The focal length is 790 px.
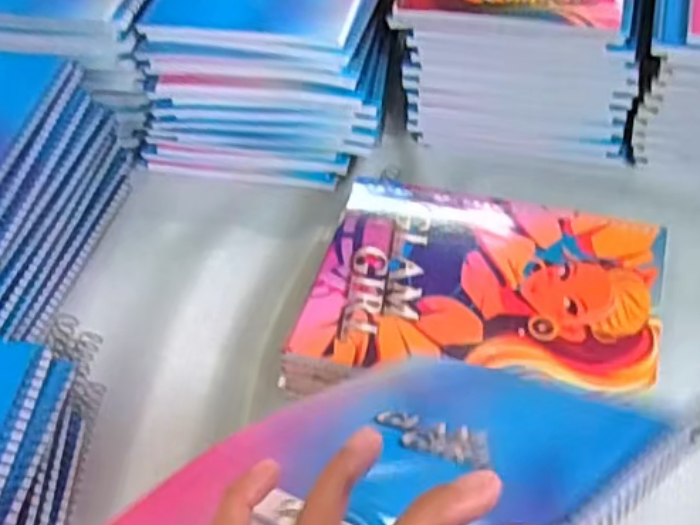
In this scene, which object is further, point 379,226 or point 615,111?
point 615,111

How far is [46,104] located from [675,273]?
427 millimetres

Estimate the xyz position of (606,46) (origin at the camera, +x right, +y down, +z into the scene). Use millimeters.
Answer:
(168, -141, 534)

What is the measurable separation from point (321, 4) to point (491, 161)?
0.563 feet

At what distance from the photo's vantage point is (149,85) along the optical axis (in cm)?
58.6

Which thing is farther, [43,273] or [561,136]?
[561,136]

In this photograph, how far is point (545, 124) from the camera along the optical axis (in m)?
0.591

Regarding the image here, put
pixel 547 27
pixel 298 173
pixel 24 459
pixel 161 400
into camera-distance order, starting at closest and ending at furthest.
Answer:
1. pixel 24 459
2. pixel 161 400
3. pixel 547 27
4. pixel 298 173

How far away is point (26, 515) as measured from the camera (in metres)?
0.388

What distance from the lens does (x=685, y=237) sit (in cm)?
54.3

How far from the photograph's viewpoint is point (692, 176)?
23.09 inches

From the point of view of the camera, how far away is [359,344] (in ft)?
1.469

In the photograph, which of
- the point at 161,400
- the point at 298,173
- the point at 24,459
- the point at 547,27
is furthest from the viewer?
the point at 298,173

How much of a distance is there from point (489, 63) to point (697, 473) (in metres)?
0.304

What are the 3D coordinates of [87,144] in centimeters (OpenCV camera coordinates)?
(-18.5, -8.3, 56.0)

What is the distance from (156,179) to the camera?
0.617 m

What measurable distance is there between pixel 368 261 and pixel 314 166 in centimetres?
13.4

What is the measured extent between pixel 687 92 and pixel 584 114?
2.68 inches

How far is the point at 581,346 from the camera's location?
44.2 cm

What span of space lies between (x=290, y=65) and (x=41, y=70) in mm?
168

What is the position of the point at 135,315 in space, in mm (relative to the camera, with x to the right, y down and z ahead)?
(-144, 36, 526)

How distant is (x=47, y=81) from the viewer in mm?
529

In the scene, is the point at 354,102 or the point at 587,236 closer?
the point at 587,236
